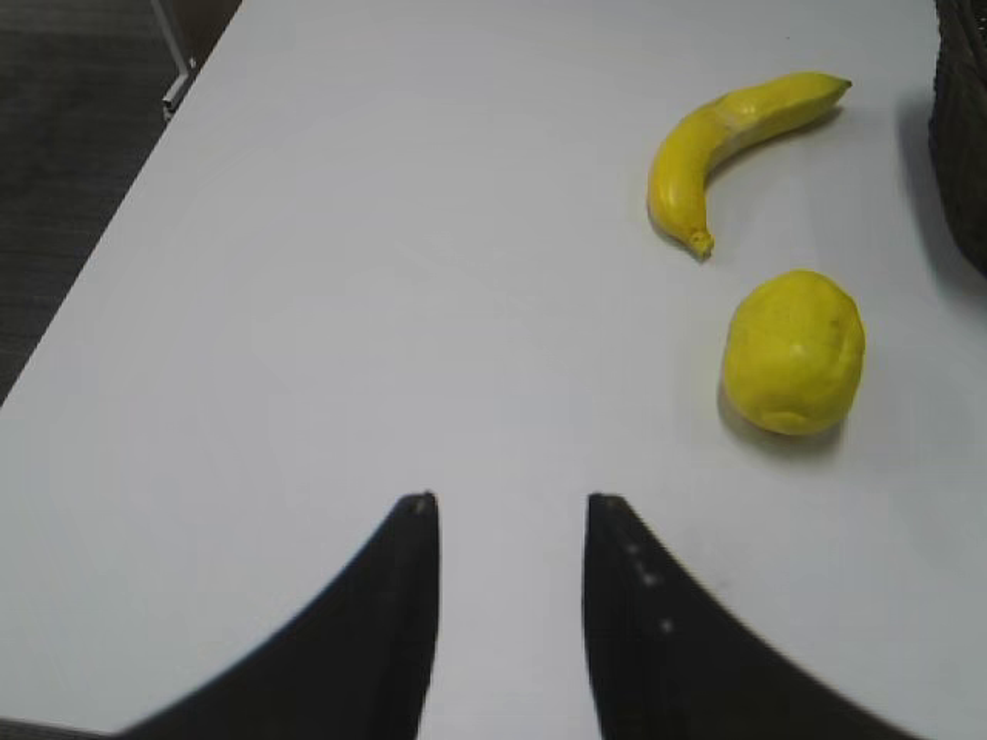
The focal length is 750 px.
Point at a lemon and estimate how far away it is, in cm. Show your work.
Location: (793, 361)
Endpoints: (779, 431), (811, 271)
Apparent size = √((811 - 779)² + (431 - 271)²) = 163 px
True size ≈ 8.1 cm
Distance from the camera = focal length · true size / apparent size = 750 · 8.1 / 163 = 37.3 cm
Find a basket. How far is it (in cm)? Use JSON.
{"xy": [958, 127], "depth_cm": 44.7}
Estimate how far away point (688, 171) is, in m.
0.48
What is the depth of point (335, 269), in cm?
48.9
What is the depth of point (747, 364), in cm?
36.7
